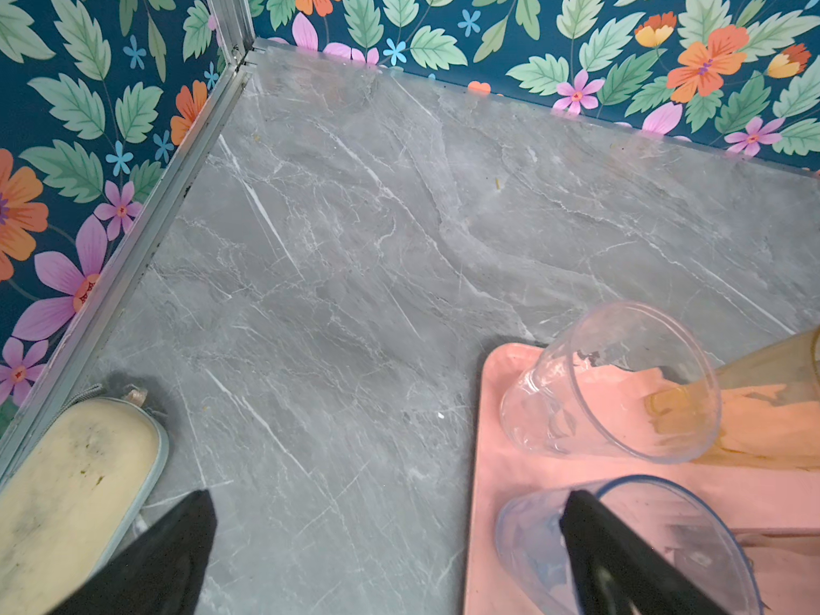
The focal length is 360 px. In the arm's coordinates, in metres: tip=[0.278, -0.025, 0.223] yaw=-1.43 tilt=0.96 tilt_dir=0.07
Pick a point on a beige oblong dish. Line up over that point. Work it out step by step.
Beige oblong dish: pixel (55, 523)
Going straight down, the gripper lands at: (368, 507)
Gap right in the picture ≈ -0.192 m
Gap up in the picture ≈ -0.007 m
Picture right, in the arm's axes = (cos(yaw), sin(yaw)) = (cos(-1.43), sin(-1.43)) = (0.140, -0.990)
Picture up, in the arm's axes = (-sin(yaw), cos(yaw)) = (0.990, 0.140)
Move = gap right × picture right + gap up × picture up = -0.192 × (0.140, -0.990) + (-0.007) × (0.990, 0.140) = (-0.034, 0.189) m
New position = tip + move = (0.278, -0.025) + (-0.034, 0.189) = (0.244, 0.164) m
Distance to move = √((-0.034)² + 0.189²) = 0.192 m
Lined up before the move (within 0.02 m)? 0.192 ≥ 0.02, so no
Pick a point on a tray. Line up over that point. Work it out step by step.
Tray: pixel (788, 498)
Going straight down, the gripper lands at: (368, 507)
Gap right in the picture ≈ 0.365 m
Gap up in the picture ≈ 0.006 m
Picture right, in the arm's axes = (cos(yaw), sin(yaw)) = (cos(-1.43), sin(-1.43)) = (0.140, -0.990)
Picture up, in the arm's axes = (-sin(yaw), cos(yaw)) = (0.990, 0.140)
Move = gap right × picture right + gap up × picture up = 0.365 × (0.140, -0.990) + 0.006 × (0.990, 0.140) = (0.057, -0.361) m
New position = tip + move = (0.278, -0.025) + (0.057, -0.361) = (0.335, -0.386) m
Distance to move = √(0.057² + (-0.361)²) = 0.365 m
Lined up before the move (within 0.02 m)? 0.365 ≥ 0.02, so no
